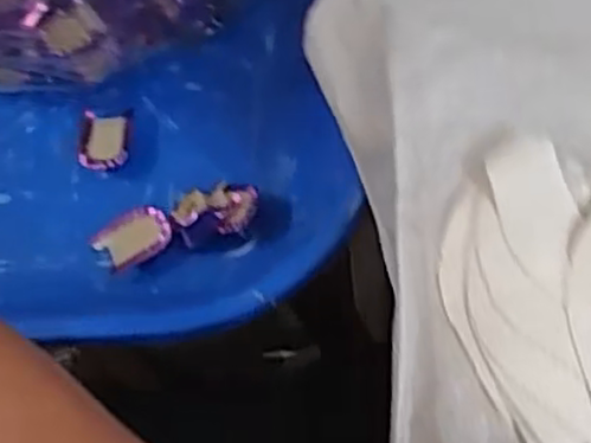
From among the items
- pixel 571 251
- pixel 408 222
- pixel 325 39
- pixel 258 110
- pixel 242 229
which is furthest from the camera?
pixel 258 110

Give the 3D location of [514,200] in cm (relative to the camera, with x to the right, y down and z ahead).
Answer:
(8.7, -0.8, 33.1)

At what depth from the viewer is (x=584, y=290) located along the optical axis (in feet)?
1.030

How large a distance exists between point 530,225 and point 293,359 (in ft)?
1.847

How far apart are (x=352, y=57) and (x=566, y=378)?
7.09 inches

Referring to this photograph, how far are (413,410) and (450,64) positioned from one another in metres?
0.149

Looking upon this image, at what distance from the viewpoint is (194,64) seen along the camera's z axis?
71.1 cm

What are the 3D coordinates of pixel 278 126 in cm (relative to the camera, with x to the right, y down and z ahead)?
(-1.2, -7.7, 69.1)

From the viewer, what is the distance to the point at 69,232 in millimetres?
660

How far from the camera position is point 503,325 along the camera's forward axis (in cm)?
31.4

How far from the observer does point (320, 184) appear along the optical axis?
654 millimetres

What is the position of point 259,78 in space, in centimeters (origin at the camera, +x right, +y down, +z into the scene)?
(-2.8, -11.7, 70.3)

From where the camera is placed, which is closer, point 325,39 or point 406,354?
point 406,354

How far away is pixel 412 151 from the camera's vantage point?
35.3cm

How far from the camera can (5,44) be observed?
61.9 cm

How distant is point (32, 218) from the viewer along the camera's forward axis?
27.17 inches

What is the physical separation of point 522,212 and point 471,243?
2.3 centimetres

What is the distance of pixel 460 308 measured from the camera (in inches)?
12.73

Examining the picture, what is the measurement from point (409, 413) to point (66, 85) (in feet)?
1.530

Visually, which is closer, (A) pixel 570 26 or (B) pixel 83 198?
(A) pixel 570 26

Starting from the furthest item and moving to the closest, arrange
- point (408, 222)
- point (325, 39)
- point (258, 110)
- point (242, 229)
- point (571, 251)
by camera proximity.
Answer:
point (258, 110) → point (242, 229) → point (325, 39) → point (408, 222) → point (571, 251)

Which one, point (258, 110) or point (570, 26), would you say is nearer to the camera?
point (570, 26)

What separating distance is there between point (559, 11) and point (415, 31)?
0.067m
